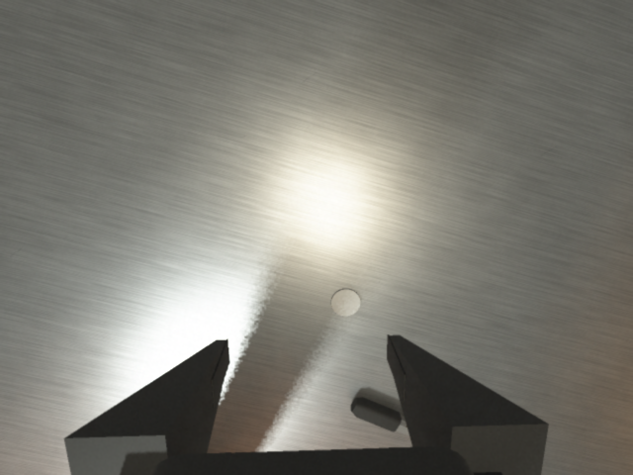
Input: the depth at the surface at [215, 222] in inches?
Output: In this image, the depth of the surface at [215, 222] is roughly 11.5 inches.
Input: What depth would a depth sensor at the camera report for the coin at [345, 302] in inches?
Output: The scene depth at the coin at [345, 302] is 12.2 inches.
Input: Which is closer to where the photo was taken from, the surface at [235, 96] or the surface at [394, 308]?
Output: In the depth comparison of the surface at [235, 96] and the surface at [394, 308], the closer one is the surface at [235, 96].
Input: If I'm looking through this camera, how far away is the plug at [379, 415] in inches?
Output: The plug at [379, 415] has a depth from the camera of 12.9 inches.
Input: how about the surface at [30, 103], is it farther than 20 inches from the camera
True or false?
Output: False.
Input: In this image, is the surface at [447, 248] over 6 inches away from the camera? True or false?
Output: True.
Input: What distance separates the surface at [237, 36] from the camera in inches?
Output: The surface at [237, 36] is at a depth of 10.2 inches.
Input: Give me the depth of the surface at [34, 220]. I need it in inches.
Output: The surface at [34, 220] lies at roughly 11.4 inches from the camera.
